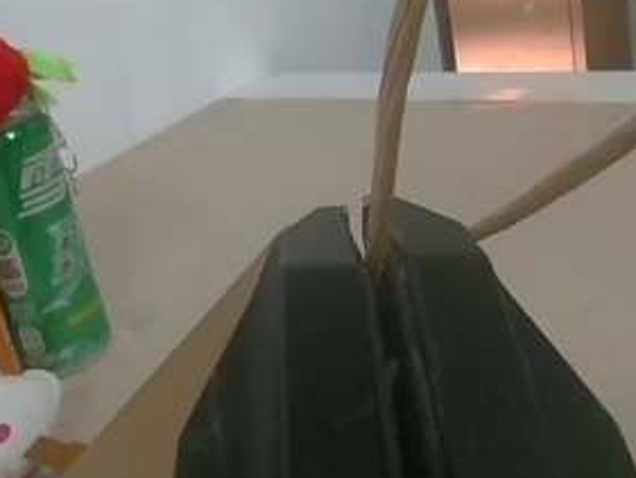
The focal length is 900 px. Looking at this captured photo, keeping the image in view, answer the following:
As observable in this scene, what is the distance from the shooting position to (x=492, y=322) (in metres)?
0.072

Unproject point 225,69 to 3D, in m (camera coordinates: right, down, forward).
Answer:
(-0.097, -0.176, 0.915)

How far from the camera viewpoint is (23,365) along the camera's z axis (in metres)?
0.465

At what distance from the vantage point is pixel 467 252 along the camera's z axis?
7.9 centimetres

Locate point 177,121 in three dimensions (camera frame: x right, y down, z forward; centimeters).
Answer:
(-13.9, -11.6, 87.0)

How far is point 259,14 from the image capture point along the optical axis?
3.123 feet

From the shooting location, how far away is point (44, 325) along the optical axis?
0.458 m

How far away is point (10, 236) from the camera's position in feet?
1.462

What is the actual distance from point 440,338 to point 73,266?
0.421 meters

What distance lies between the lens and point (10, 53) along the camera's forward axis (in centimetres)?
41.7

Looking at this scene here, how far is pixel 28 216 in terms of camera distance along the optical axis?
0.447 meters

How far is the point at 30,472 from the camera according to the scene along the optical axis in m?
0.392

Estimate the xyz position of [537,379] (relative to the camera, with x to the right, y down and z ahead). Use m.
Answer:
(0.016, 0.010, 0.068)
